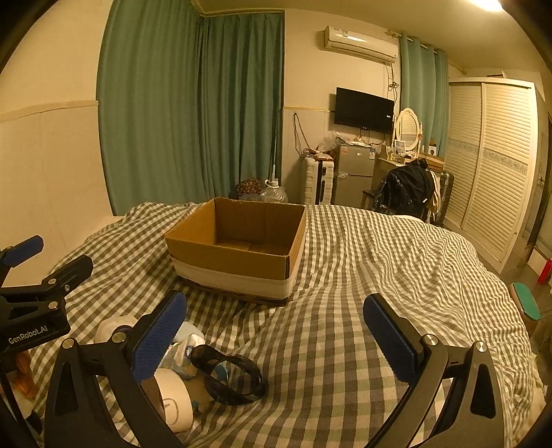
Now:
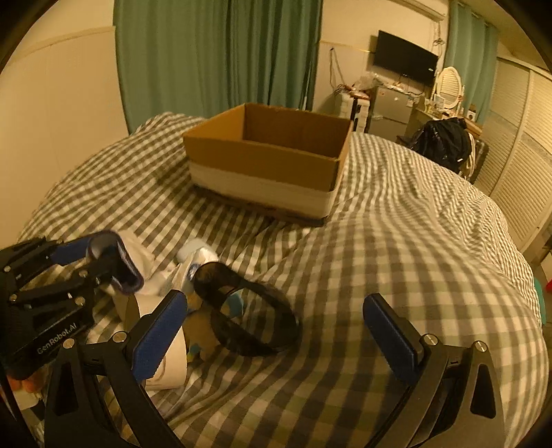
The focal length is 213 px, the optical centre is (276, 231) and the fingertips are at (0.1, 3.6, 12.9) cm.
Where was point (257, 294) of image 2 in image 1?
[235, 364]
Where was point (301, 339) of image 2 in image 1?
[268, 392]
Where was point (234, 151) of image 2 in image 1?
[207, 253]
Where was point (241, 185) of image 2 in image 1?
[216, 278]
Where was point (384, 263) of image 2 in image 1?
[322, 335]
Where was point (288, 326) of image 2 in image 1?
[259, 384]
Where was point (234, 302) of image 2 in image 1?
[220, 370]
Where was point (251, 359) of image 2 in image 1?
[236, 408]
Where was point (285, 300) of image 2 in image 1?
[256, 367]
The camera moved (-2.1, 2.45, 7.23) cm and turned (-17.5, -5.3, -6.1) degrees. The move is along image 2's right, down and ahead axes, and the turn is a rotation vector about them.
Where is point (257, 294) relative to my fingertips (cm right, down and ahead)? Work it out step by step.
In image 1: (235, 364)
Lens distortion: too large to triangulate
Depth by eye ≈ 15.6 cm
Right of the camera = (x - centre x) × depth / focal length = (257 - 276) × 15.6 / 213 = -1.4 cm
Down from the camera = (y - centre y) × depth / focal length = (294 - 231) × 15.6 / 213 = 4.6 cm
Offset = (right, down, depth) - fingertips = (-1.4, 4.6, 15.6) - (0.1, 3.6, 12.9) = (-1.5, 1.0, 2.7) cm
If I closed now, would that point be between the fingertips? no
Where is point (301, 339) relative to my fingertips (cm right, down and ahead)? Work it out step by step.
In image 1: (268, 392)
Lens distortion: too large to triangulate
Depth by eye ≈ 13.1 cm
Right of the camera ≈ 1.7 cm
Down from the camera ≈ 7.3 cm
Offset = (right, down, depth) - fingertips = (1.7, 7.3, 13.1) - (0.1, 3.6, 12.9) = (1.6, 3.7, 0.2) cm
If I closed now, would that point be between the fingertips? no
